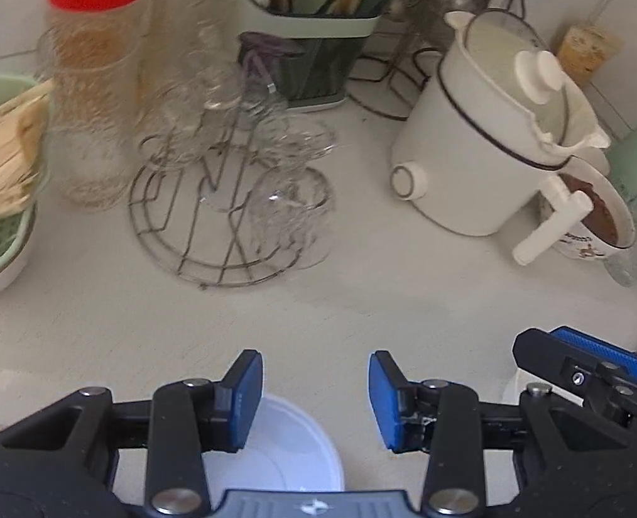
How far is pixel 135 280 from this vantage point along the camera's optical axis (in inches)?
14.16

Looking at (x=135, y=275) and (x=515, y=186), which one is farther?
(x=515, y=186)

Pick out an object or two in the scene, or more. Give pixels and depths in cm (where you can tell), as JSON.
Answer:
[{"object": "red-lidded jar", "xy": [94, 77], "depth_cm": 28.1}, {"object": "white electric pot", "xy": [487, 134], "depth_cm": 39.6}, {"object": "white bowl", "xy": [283, 454], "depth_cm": 31.5}, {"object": "wire glass rack", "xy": [228, 209]}]

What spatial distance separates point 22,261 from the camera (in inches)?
11.35

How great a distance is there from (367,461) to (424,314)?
0.153 metres

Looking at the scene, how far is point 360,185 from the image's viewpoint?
497 mm

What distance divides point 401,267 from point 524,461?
0.376m

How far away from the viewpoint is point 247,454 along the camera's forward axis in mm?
316

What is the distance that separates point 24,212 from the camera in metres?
0.240

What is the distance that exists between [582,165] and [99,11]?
1.975 feet

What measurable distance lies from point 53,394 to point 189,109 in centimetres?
24.2

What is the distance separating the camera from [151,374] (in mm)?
324

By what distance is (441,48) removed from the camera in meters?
0.652

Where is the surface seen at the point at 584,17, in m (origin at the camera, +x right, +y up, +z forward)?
(0.555, 0.500, 0.769)

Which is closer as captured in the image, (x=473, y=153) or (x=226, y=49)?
(x=226, y=49)

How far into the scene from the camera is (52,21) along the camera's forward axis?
31.2 centimetres

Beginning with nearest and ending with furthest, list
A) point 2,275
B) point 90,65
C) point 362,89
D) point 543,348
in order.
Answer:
point 543,348, point 2,275, point 90,65, point 362,89

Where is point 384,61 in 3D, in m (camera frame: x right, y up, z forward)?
(0.097, 0.292, 0.647)
